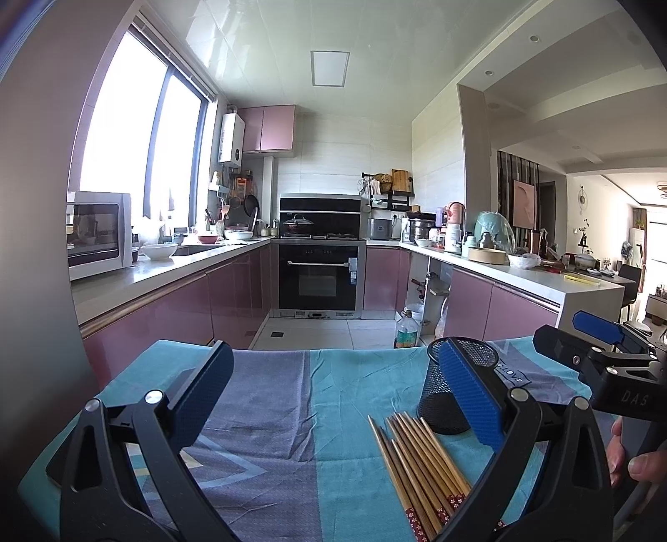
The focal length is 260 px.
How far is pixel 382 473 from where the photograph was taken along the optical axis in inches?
7.34

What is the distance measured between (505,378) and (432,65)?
7.091 ft

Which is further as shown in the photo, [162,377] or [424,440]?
[162,377]

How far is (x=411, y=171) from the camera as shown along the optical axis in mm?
2824

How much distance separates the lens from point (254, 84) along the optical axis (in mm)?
1846

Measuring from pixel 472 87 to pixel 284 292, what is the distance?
257.6 cm

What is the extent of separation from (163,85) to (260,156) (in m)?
1.556

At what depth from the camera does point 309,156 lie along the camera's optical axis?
274.2 centimetres

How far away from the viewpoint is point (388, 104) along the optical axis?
7.582 ft

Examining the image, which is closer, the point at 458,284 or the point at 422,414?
the point at 422,414

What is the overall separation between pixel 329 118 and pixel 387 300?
218.1 cm

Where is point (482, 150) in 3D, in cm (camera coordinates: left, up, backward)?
(-116.6, 95.3, -163.8)

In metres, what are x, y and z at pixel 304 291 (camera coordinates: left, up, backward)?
(0.300, -0.209, -2.459)

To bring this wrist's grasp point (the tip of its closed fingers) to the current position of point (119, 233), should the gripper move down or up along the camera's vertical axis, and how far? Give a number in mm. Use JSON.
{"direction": "up", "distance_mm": 149}

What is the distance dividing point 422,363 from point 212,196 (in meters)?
2.341

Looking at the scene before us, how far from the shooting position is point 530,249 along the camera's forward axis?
1.142m

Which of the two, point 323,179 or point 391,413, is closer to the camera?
point 391,413

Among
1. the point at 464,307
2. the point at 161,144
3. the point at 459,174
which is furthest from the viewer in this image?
the point at 459,174

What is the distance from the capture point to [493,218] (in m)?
1.516

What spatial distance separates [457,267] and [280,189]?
2.171 metres

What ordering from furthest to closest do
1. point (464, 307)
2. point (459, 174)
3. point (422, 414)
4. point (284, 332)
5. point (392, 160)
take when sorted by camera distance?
point (392, 160) > point (284, 332) > point (459, 174) > point (464, 307) > point (422, 414)

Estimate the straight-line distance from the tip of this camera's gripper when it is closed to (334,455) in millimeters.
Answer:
175

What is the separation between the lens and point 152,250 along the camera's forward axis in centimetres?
87.7

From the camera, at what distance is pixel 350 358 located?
41.0 cm

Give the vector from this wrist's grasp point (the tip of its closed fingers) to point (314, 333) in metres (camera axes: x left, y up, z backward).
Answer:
(0.188, -0.516, -2.053)

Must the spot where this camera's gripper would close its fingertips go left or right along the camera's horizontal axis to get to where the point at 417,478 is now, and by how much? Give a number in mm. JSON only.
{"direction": "right", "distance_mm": 78}

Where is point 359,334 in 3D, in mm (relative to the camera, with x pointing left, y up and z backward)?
(-213, -565, -2193)
